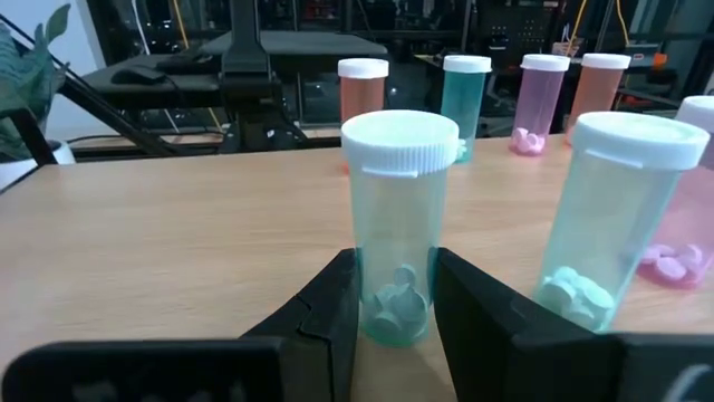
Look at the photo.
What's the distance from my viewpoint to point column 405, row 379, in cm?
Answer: 9.4
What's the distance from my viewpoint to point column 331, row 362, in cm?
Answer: 6.1
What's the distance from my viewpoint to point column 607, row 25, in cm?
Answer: 329.3
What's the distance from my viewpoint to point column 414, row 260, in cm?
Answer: 9.1
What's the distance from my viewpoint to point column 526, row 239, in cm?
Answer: 15.5
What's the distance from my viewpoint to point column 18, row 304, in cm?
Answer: 11.5
